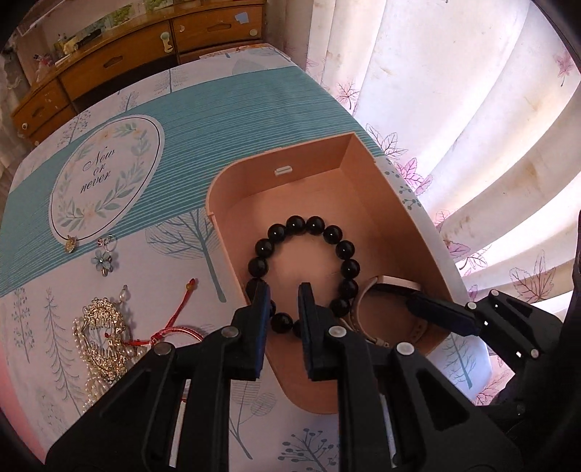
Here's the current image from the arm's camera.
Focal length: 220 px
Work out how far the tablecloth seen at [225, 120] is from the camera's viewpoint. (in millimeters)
238 millimetres.
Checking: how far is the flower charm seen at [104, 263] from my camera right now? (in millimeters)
Around 157 millimetres.
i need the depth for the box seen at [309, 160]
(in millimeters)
Depth: 182 millimetres.
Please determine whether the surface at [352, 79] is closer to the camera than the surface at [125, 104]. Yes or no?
no
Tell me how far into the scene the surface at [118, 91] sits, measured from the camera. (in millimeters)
I'd estimate 282 millimetres.
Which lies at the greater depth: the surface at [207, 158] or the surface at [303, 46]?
The more distant is the surface at [303, 46].
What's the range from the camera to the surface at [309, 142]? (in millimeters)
Approximately 163 millimetres.
